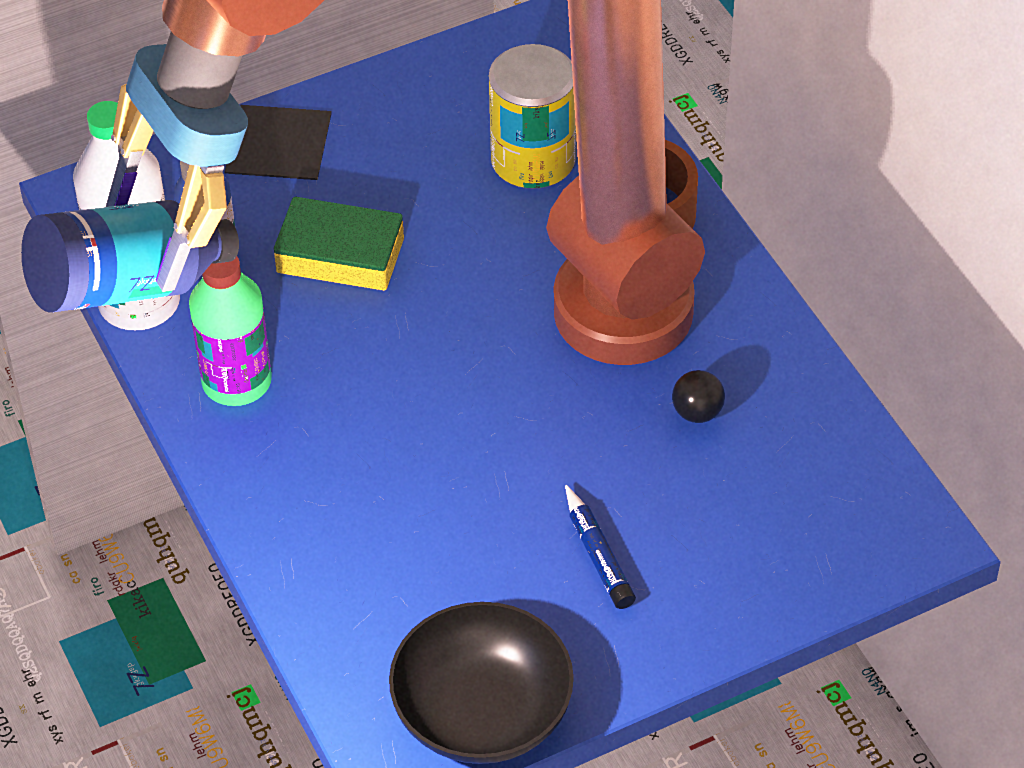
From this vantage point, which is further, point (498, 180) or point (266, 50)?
point (266, 50)

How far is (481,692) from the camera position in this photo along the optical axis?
6.940 ft

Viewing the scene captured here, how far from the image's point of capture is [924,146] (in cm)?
248.2

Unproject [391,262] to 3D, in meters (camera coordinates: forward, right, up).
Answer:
(2.371, -0.102, 0.103)

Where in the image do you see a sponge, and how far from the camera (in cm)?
[339, 243], 236.5 cm

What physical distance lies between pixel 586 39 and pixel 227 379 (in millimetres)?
434

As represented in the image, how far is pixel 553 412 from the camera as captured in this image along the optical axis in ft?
7.507

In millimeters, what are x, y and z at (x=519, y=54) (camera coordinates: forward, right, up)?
(2392, 6, 281)

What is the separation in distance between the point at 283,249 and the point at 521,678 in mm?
458

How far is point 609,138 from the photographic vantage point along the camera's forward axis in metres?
2.134

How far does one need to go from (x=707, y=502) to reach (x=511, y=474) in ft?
0.519

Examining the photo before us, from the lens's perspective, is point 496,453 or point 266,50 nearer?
point 496,453

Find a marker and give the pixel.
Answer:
(600, 552)

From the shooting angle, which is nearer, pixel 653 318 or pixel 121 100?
pixel 121 100

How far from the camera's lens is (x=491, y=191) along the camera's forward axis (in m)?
2.443

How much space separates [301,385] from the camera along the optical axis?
2.309 m

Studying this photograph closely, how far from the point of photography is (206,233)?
1854 millimetres

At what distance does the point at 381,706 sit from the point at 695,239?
0.455m

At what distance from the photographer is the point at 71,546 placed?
124.93 inches
